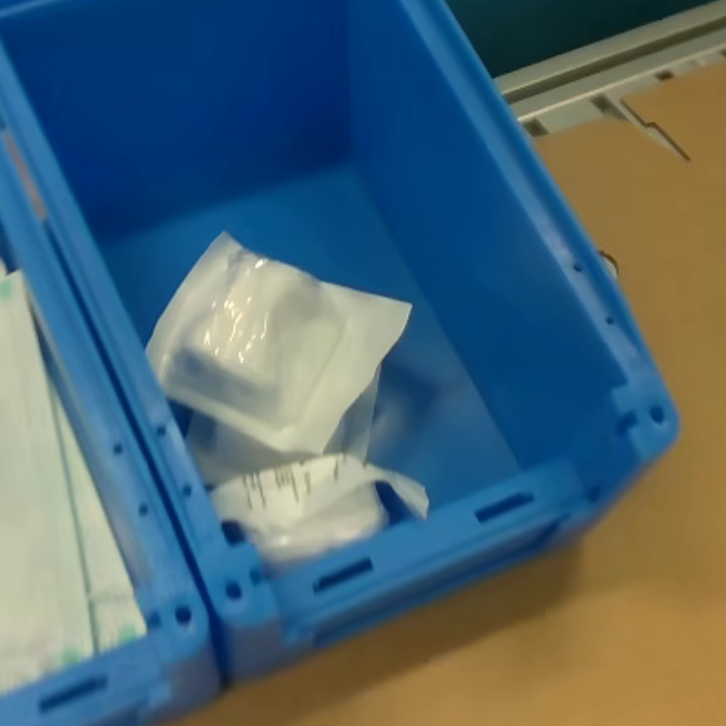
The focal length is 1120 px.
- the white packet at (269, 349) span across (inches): 3
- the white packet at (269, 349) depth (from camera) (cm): 40
